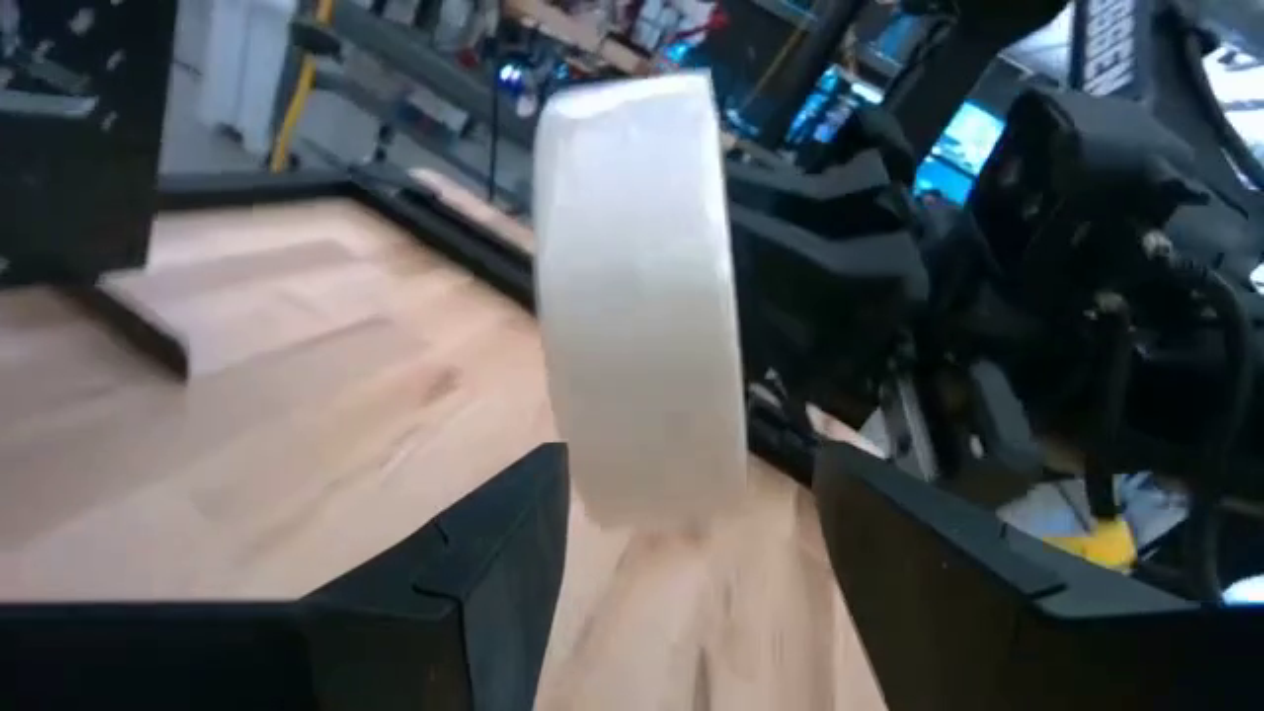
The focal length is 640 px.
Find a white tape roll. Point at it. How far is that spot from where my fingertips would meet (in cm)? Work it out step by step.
Where the fingertips would meet: at (696, 474), depth: about 11.0 cm
White tape roll: at (634, 259), depth: about 11.7 cm
Forward = object depth - fingertip depth = 11.7 - 11.0 = 0.7 cm
Right of the fingertips: about -1.0 cm
Down from the fingertips: about -3.8 cm
Straight-line distance = sqrt(forward^2 + right^2 + down^2) = sqrt(0.7^2 + (-1.0)^2 + (-3.8)^2) = 4.0 cm
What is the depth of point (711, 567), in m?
0.38
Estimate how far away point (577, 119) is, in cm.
12.7
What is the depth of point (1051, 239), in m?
0.18
